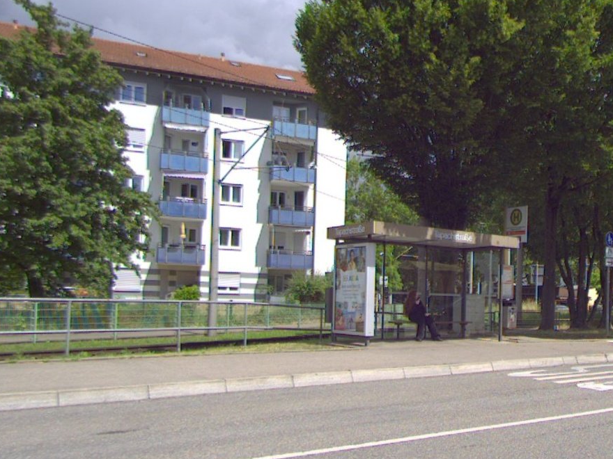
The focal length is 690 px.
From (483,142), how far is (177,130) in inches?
1284

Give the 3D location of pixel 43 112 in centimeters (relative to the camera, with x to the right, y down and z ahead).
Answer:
(-778, -336, 2319)

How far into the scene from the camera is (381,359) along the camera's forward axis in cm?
1121

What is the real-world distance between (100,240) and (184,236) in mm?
21537

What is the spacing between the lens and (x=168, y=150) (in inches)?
1716

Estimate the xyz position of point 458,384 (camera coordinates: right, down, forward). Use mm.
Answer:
(2187, 2149, 9615)

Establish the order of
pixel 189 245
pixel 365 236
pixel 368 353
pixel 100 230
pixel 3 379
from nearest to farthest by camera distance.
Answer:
pixel 3 379 → pixel 368 353 → pixel 365 236 → pixel 100 230 → pixel 189 245

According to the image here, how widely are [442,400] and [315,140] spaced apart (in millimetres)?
39522

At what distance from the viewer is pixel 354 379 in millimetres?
10143

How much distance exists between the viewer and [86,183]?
2543 centimetres

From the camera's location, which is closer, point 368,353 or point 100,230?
point 368,353

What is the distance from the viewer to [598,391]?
29.6 ft

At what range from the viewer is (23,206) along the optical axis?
87.7 ft

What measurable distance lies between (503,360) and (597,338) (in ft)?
19.1

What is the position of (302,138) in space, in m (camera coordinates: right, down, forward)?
(-0.06, -5.68, 45.92)

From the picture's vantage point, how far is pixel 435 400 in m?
8.31

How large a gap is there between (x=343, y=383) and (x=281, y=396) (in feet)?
4.48

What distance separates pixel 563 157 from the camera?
1738cm

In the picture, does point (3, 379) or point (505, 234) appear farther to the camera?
point (505, 234)

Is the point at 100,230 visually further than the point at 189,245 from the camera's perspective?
No

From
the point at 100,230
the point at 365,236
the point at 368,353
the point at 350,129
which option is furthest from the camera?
the point at 100,230

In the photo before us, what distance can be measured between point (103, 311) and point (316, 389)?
17710mm

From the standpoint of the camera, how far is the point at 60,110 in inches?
917
